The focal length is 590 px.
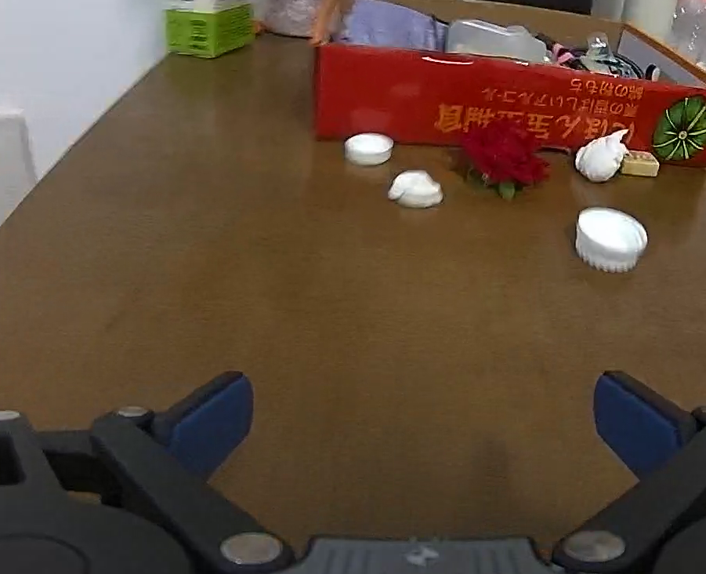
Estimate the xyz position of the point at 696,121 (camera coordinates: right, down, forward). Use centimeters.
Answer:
(26.6, -12.6, 38.6)

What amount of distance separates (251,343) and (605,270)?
0.190 meters

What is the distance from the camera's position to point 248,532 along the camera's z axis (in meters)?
0.067

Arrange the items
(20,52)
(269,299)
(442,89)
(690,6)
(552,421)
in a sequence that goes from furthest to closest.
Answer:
(20,52)
(690,6)
(442,89)
(269,299)
(552,421)

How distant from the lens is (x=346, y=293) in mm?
280

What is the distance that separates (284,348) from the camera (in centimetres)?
25.0

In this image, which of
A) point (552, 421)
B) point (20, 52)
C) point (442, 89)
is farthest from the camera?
point (20, 52)

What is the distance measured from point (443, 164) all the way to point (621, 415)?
289 mm

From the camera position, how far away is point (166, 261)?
29.4cm

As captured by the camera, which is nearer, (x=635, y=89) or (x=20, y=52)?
(x=635, y=89)

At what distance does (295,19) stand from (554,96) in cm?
37.1

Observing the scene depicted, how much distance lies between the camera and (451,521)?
0.612ft

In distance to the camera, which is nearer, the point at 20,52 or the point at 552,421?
the point at 552,421

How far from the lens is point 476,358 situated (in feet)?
0.814

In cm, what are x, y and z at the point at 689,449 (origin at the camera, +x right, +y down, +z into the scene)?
(5.1, 2.7, 7.8)

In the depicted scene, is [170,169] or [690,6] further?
[690,6]

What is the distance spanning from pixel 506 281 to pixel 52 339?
224mm

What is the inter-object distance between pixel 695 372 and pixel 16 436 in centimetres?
26.4

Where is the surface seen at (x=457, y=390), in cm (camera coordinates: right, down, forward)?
(4.2, 4.3, 23.3)

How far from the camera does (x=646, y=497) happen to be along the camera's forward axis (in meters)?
0.068

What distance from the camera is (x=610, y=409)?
129 mm

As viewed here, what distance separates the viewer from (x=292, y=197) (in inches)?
13.68

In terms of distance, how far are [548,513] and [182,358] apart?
0.516 ft
